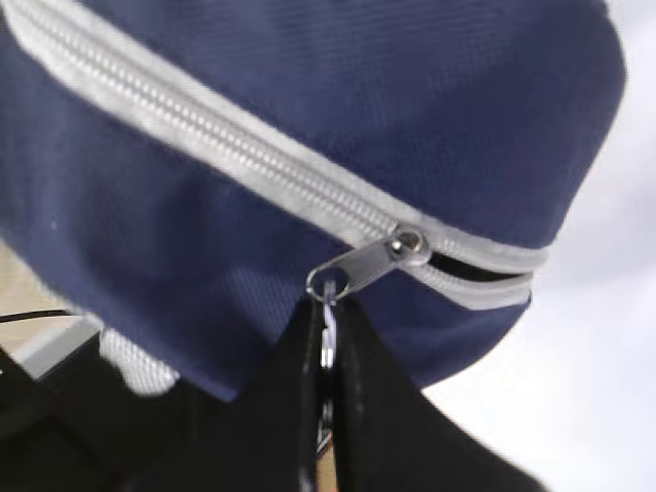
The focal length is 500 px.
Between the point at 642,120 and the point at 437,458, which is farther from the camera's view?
the point at 642,120

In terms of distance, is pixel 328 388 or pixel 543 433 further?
pixel 543 433

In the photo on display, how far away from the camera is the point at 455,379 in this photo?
0.313 meters

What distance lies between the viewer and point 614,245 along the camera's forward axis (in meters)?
0.293

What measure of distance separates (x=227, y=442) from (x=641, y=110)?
309mm

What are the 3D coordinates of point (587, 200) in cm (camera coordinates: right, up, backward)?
(15.1, 1.6, -29.6)

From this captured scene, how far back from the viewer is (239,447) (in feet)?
0.212

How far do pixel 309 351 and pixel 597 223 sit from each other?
25.9 centimetres

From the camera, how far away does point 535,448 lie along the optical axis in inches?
11.93

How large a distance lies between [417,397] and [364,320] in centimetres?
2.8

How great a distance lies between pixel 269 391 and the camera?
0.080m

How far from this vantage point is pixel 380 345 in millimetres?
94

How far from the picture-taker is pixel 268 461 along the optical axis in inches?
2.40

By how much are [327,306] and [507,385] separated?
0.774ft

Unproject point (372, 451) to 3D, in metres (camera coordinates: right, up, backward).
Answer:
(0.005, -0.028, -0.063)

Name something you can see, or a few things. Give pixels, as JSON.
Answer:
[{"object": "metal slider", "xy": [374, 261]}, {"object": "zipper", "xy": [206, 132]}]

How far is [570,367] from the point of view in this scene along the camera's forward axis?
29.9cm

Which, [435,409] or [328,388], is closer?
[435,409]
